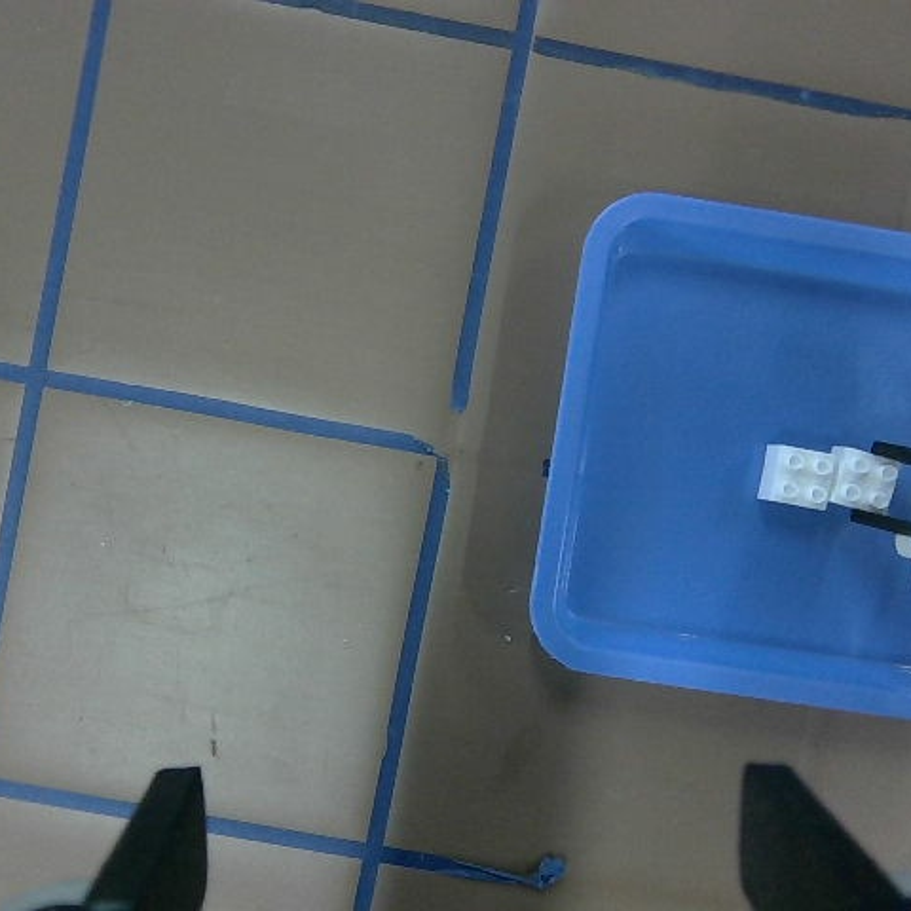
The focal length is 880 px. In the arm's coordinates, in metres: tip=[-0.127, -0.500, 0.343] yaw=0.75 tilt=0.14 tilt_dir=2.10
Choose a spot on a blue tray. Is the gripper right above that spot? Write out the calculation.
Blue tray: pixel (739, 331)
Spot straight below the gripper: (417, 574)
Offset right in the image ≈ 0.189 m
Offset up in the image ≈ 0.138 m
Image right, in the arm's axes = (cos(yaw), sin(yaw)) = (cos(0.75), sin(0.75)) = (0.732, 0.682)
Image up, in the arm's axes = (-sin(yaw), cos(yaw)) = (-0.682, 0.732)
Move = offset right × image right + offset up × image up = 0.189 × (0.732, 0.682) + 0.138 × (-0.682, 0.732) = (0.044, 0.230) m
Target = tip + move = (-0.127, -0.500) + (0.044, 0.230) = (-0.083, -0.270) m
Length of the move = √(0.044² + 0.230²) = 0.234 m
Lined up (within 0.02 m)? 0.234 ≥ 0.02, so no
